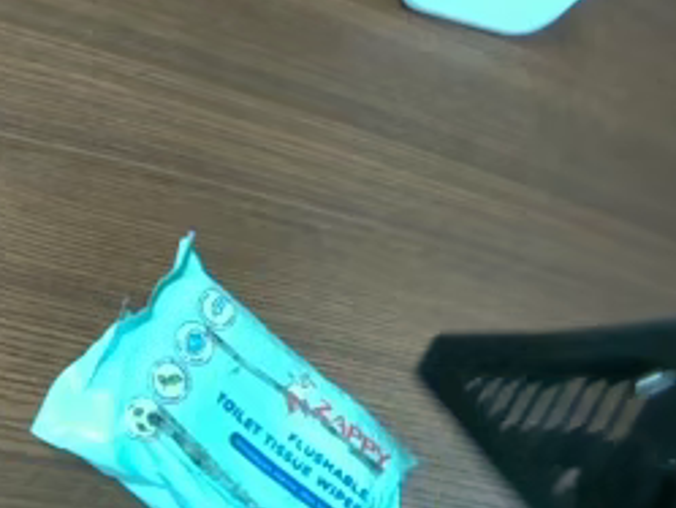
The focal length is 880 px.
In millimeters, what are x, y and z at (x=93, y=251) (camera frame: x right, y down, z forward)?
(-87, -1, 306)

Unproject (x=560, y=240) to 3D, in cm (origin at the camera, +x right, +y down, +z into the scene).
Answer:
(10.1, -0.7, 43.5)

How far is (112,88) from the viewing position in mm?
328

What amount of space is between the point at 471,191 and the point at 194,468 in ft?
0.642

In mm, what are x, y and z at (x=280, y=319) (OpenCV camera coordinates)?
(-23, 24, 341)

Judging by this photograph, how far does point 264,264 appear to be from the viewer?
1.126 feet

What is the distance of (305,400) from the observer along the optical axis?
30.4 centimetres

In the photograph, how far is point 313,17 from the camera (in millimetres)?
394

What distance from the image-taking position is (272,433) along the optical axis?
0.968 feet

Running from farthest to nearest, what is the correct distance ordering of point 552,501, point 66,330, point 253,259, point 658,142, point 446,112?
1. point 658,142
2. point 446,112
3. point 253,259
4. point 66,330
5. point 552,501

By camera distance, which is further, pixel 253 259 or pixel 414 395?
pixel 414 395

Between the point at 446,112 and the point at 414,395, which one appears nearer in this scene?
the point at 414,395

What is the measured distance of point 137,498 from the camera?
0.292 meters

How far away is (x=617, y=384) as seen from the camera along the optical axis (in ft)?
0.738

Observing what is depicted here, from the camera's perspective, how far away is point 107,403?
272mm

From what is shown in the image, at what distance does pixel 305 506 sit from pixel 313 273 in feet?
0.314

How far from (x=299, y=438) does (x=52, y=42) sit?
0.171 metres

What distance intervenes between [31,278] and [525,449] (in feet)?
0.546

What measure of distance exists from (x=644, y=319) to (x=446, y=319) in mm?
125

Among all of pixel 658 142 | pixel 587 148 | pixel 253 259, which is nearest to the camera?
pixel 253 259

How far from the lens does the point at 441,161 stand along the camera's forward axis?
16.13 inches

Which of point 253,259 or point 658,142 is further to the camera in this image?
point 658,142

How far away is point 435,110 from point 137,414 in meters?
0.215
